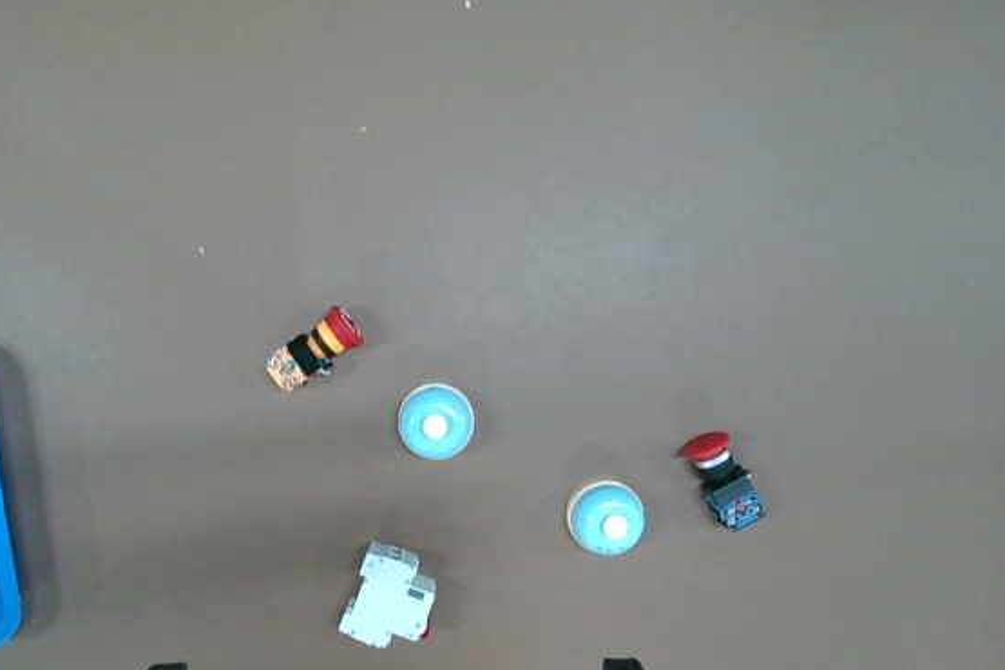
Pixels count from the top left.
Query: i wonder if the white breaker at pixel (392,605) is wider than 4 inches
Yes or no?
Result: No.
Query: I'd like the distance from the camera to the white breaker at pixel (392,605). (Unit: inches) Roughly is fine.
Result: 23
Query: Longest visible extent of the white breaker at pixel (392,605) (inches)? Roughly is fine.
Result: 3
